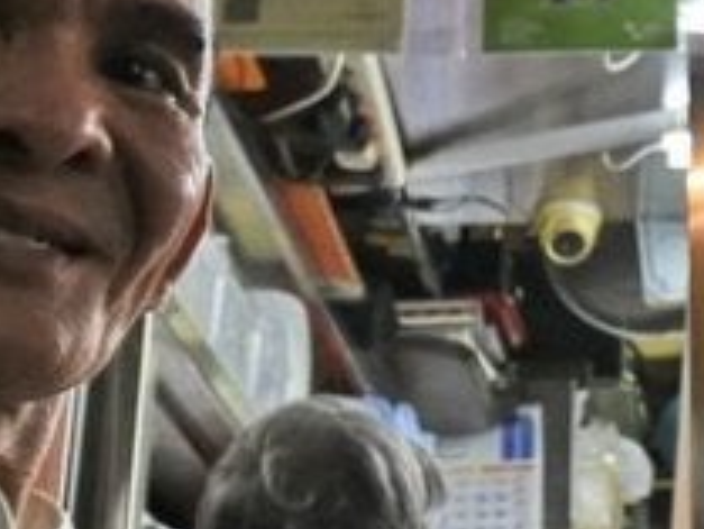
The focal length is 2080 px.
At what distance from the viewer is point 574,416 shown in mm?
6231

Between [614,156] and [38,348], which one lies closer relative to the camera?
[38,348]

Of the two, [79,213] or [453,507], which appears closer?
[79,213]

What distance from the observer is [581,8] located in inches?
142

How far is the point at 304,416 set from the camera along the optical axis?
3166 millimetres

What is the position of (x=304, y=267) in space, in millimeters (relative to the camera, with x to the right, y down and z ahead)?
(-113, 8, 5092)

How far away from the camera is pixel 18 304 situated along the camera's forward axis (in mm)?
1243

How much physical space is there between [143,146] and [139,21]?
8 cm

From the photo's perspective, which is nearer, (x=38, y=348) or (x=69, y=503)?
(x=38, y=348)

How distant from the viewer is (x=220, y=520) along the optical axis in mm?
3134

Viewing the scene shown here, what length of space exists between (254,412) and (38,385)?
3.41 meters

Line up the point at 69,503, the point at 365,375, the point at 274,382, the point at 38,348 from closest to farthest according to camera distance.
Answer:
the point at 38,348 < the point at 69,503 < the point at 274,382 < the point at 365,375

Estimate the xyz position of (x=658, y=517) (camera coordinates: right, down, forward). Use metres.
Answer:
(1.11, 0.92, 7.49)

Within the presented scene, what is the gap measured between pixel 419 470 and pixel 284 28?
2.89 ft

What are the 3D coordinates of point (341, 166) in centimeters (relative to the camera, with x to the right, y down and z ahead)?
(-2, -21, 447)

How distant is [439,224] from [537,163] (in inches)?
24.1

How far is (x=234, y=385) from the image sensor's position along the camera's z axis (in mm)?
4511

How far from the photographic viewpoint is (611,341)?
679 cm

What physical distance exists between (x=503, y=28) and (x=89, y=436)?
39.3 inches

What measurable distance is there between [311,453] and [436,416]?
279cm

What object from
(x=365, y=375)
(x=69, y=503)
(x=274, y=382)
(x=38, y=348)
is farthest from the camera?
(x=365, y=375)

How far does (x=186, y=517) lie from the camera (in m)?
4.93

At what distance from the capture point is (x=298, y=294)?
5109 millimetres
